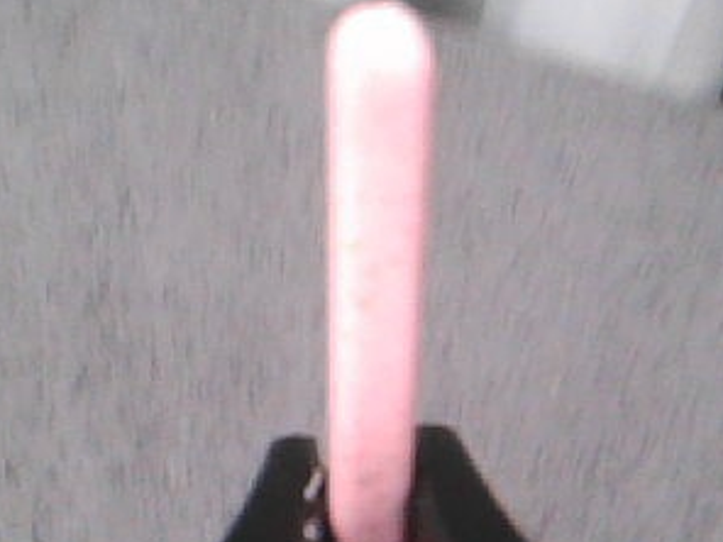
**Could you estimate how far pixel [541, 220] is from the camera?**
41.8 centimeters

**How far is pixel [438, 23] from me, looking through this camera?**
50.7 centimeters

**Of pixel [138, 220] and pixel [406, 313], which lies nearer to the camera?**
Pixel [406, 313]

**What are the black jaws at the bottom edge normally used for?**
Gripping and holding objects

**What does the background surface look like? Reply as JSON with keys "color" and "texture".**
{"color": "grey", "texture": "speckled"}

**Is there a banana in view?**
No, there is no banana in view.

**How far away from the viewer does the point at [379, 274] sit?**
8.9 centimeters

